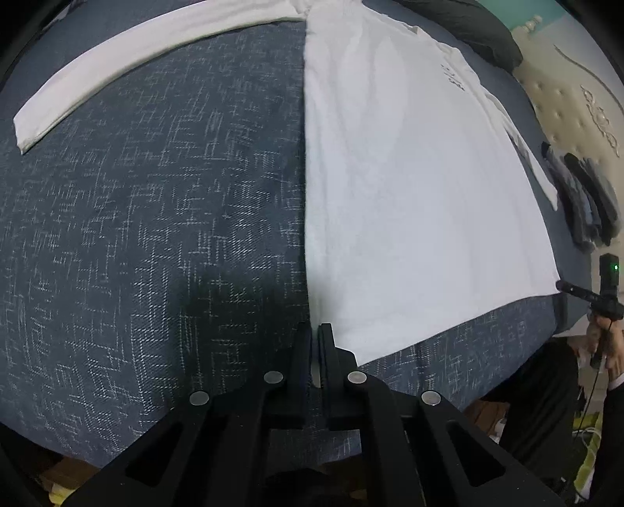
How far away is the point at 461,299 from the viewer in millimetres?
172

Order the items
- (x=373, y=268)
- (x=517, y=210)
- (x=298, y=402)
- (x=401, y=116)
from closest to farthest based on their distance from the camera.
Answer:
1. (x=298, y=402)
2. (x=373, y=268)
3. (x=401, y=116)
4. (x=517, y=210)

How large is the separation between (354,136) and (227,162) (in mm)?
102

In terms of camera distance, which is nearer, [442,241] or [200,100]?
[200,100]

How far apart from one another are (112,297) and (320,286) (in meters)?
0.12

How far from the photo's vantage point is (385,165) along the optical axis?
17.4 centimetres

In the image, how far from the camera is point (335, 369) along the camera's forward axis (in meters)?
0.09

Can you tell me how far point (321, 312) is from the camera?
0.426 feet

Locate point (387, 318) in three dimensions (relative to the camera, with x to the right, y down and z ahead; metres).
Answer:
(0.048, 0.033, 0.146)

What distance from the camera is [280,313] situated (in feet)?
0.40

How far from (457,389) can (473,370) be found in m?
0.03

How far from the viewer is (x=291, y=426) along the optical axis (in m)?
0.07

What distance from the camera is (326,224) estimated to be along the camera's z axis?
0.465ft

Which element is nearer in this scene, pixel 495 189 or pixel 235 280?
pixel 235 280

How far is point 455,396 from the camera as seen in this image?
0.499 ft

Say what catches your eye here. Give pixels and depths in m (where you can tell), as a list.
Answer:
- dark blue cover [137,234]: 0.103 m
- padded headboard [566,101]
- white long-sleeved shirt [410,187]: 0.177 m

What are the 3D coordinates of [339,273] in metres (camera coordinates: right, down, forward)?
(0.016, 0.005, 0.139)

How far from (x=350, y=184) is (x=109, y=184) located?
0.513 feet
